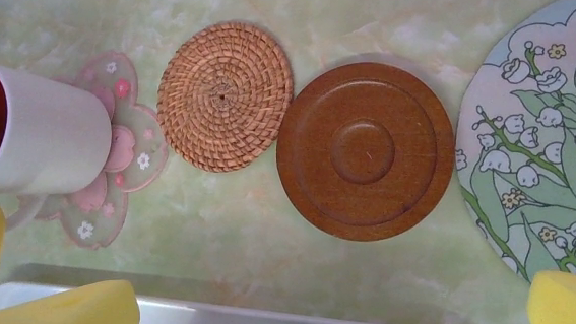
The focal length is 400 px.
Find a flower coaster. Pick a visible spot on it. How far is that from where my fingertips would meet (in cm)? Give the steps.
Where the fingertips would meet: at (332, 294), depth ≈ 9.3 cm
Flower coaster: at (117, 149), depth ≈ 30.6 cm
Forward = object depth - fingertip depth = 30.6 - 9.3 = 21.3 cm
Right of the fingertips ≈ -16.3 cm
Down from the fingertips ≈ -2.9 cm
Straight-line distance = sqrt(forward^2 + right^2 + down^2) = sqrt(21.3^2 + (-16.3)^2 + (-2.9)^2) = 27.0 cm
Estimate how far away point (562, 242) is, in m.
0.210
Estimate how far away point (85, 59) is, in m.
0.330
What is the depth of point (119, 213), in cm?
30.0
